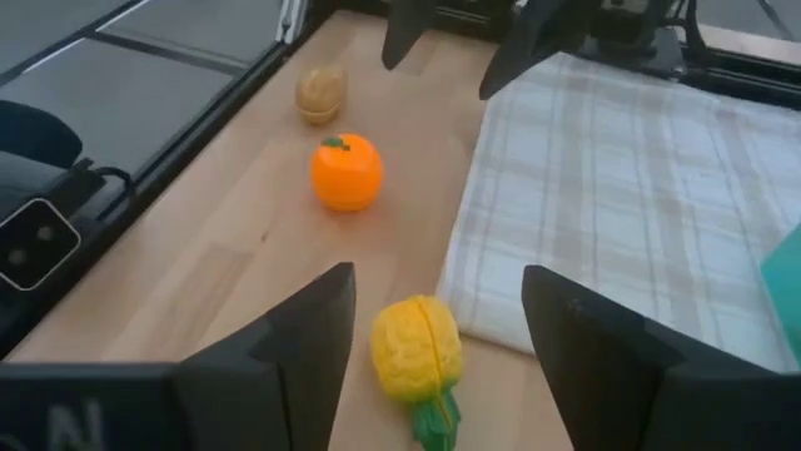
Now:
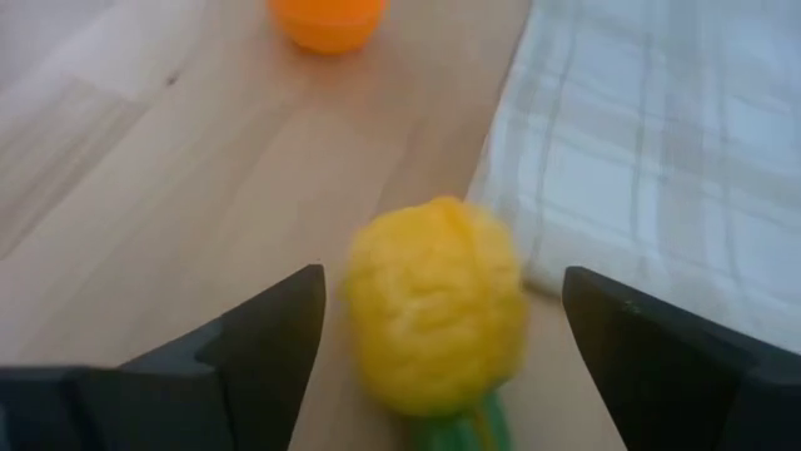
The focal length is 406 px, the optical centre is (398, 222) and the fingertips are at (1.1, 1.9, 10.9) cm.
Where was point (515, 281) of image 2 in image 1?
[454, 333]
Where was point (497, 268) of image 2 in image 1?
[441, 328]
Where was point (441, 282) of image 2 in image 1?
[415, 335]
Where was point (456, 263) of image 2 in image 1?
[421, 326]
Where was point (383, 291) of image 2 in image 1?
[389, 342]
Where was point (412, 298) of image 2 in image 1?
[402, 344]
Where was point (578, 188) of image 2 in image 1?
[501, 278]
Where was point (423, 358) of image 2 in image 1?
[408, 371]
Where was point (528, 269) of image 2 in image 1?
[469, 328]
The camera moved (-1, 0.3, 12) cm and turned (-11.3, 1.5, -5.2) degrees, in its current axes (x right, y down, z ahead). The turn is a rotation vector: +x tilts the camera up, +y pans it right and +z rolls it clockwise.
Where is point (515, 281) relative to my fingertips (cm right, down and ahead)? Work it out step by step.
Same point in image 1: (454, 333)
Lens distortion: small
With the camera's turn undone = (454, 333) rotated by (11.3, -1.5, 5.2) degrees = (435, 254)
Disparity in x = 435 - 515 = -80 px
Pixels from centre = 435 - 398 = 37 px
Depth = (focal length * move right - pixels from centre * move ahead) / disparity = (406 * (-1) - 37 * 12) / (-80) = (-406 - 444) / (-80) = -850 / (-80) = 10.6 cm
Right of the camera = (x - centre x) * depth / focal length = (515 - 398) * 10.6 / 406 = 3.1 cm
Down from the camera = (y - centre y) * depth / focal length = (281 - 222) * 10.6 / 406 = 1.5 cm
Offset = (right, down, depth) - fingertips = (3.1, 1.5, 10.6) - (1.1, 1.9, 10.9) = (2.0, -0.4, -0.3) cm
Between the fingers? yes
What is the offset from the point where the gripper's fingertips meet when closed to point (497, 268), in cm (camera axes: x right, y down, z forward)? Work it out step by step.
Same point in image 1: (441, 328)
Lens distortion: small
With the camera's turn undone = (441, 328) rotated by (11.3, -1.5, 5.2) degrees = (423, 248)
Disparity in x = 423 - 497 = -74 px
Pixels from centre = 423 - 398 = 25 px
Depth = (focal length * move right - pixels from centre * move ahead) / disparity = (406 * (-1) - 25 * 12) / (-74) = (-406 - 300) / (-74) = -706 / (-74) = 9.5 cm
Right of the camera = (x - centre x) * depth / focal length = (497 - 398) * 9.5 / 406 = 2.3 cm
Down from the camera = (y - centre y) * depth / focal length = (268 - 222) * 9.5 / 406 = 1.1 cm
Offset = (right, down, depth) - fingertips = (2.3, 1.1, 9.5) - (1.1, 1.9, 10.9) = (1.2, -0.8, -1.4) cm
Between the fingers? maybe
